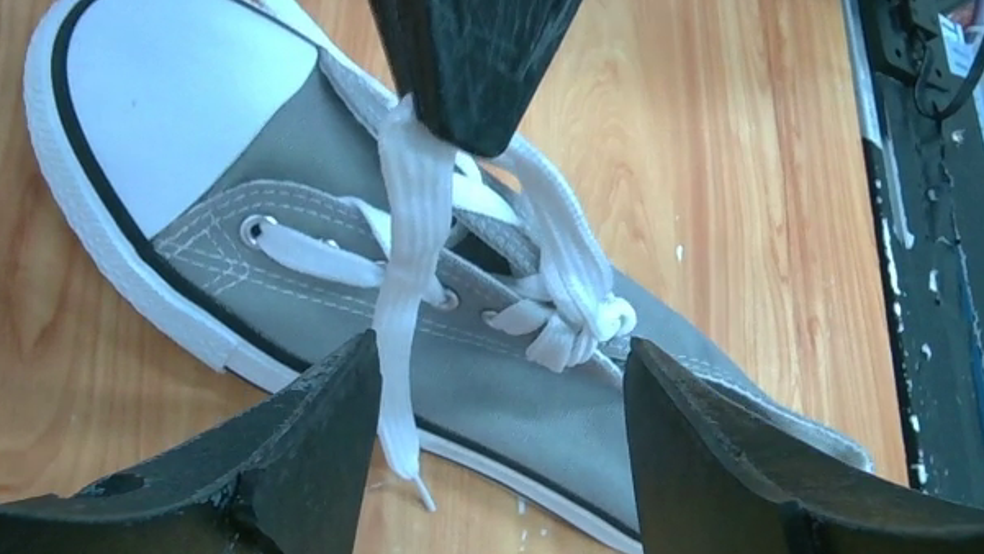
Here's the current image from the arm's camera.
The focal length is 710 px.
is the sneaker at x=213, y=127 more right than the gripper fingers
No
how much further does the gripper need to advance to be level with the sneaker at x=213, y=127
54 millimetres
